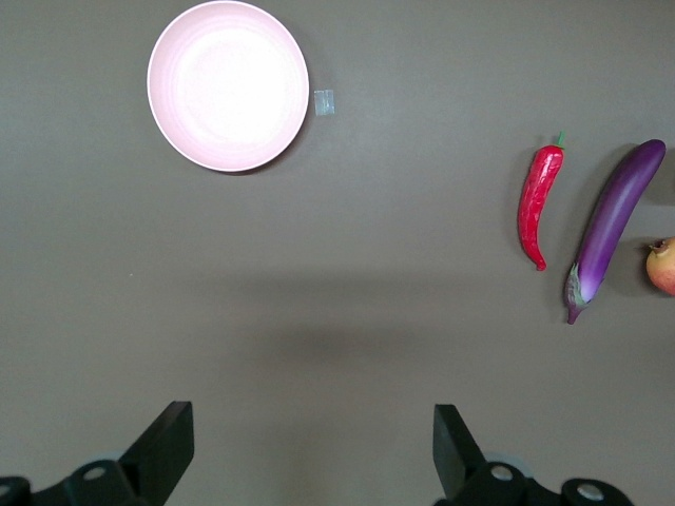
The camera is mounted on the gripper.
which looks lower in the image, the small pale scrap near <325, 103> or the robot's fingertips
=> The robot's fingertips.
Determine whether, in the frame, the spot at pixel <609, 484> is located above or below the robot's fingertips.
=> Below.
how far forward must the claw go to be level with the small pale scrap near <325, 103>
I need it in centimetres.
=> Around 37.0 cm.
